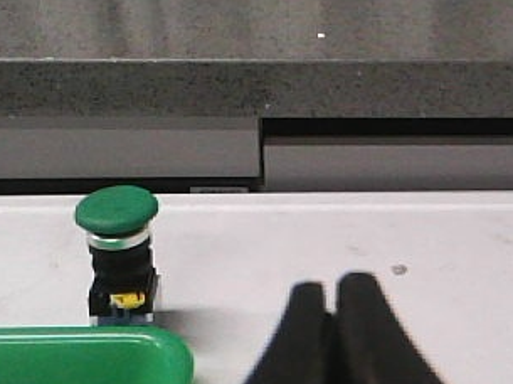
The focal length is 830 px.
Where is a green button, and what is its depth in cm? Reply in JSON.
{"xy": [116, 209], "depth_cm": 39.3}
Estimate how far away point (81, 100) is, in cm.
53.0
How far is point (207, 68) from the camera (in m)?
0.523
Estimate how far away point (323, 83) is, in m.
0.528
